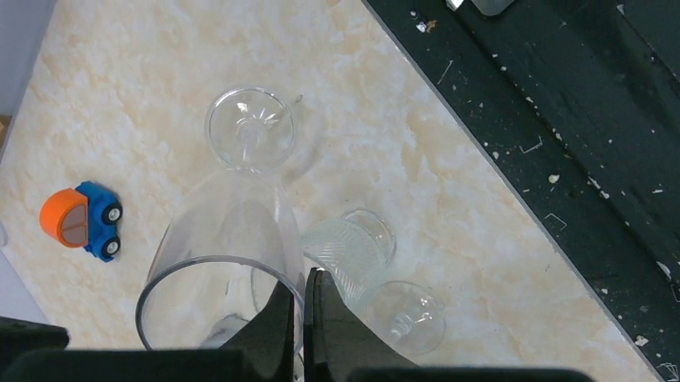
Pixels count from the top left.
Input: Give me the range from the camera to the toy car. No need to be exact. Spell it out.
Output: four hundred sixty-six millimetres
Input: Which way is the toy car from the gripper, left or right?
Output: left
